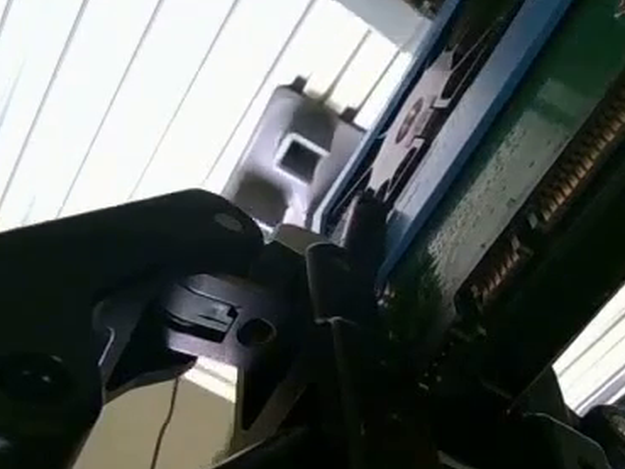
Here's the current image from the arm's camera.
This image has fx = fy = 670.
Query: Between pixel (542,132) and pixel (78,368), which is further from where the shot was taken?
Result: Pixel (542,132).
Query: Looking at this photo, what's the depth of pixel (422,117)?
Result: About 163 mm.
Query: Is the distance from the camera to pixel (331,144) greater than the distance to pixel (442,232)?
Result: Yes.
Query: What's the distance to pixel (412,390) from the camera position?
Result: About 91 mm.
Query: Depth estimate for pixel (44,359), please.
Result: About 74 mm.
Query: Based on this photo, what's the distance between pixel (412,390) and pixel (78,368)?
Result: About 43 mm.
